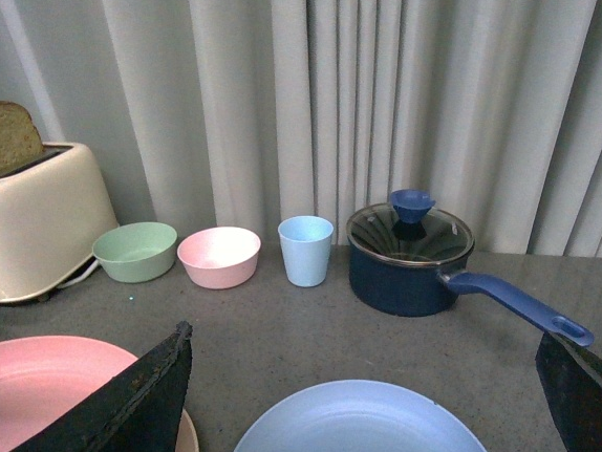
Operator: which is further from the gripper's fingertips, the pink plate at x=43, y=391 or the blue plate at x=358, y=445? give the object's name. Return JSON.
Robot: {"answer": "pink plate"}
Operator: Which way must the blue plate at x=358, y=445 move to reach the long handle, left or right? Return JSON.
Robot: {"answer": "right"}
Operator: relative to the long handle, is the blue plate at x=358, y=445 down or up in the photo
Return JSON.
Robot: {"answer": "down"}
